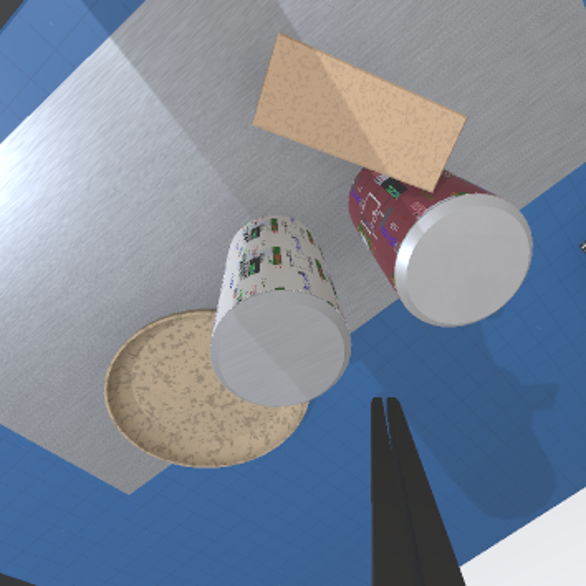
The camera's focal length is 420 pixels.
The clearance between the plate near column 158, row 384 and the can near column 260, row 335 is 1.0cm.
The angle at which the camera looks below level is 62°.
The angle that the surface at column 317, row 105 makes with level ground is 0°.
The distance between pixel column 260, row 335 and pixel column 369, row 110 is 10.3cm.
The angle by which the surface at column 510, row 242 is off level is 0°.
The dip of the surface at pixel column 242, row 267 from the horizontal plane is 90°.
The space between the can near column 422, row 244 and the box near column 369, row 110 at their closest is 0.6cm.
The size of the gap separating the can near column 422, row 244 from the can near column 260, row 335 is 2.7cm.
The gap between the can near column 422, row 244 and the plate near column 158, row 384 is 9.2cm.
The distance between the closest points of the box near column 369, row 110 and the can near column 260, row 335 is 5.9cm.
